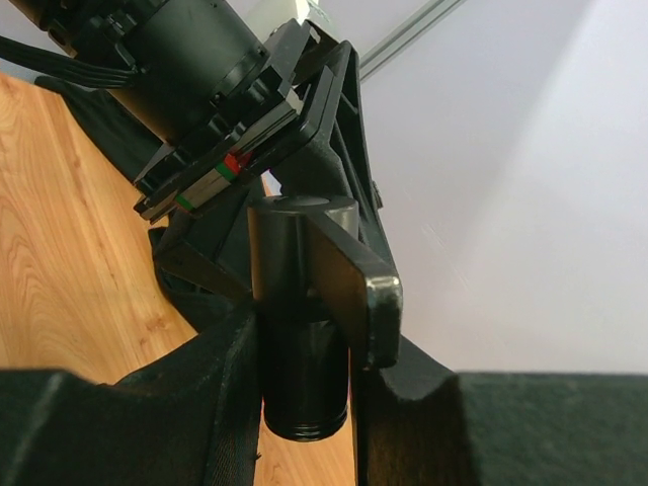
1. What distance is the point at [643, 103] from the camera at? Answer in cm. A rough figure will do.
65 cm.
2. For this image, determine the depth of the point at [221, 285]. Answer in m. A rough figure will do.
0.19 m.
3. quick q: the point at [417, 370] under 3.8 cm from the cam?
No.
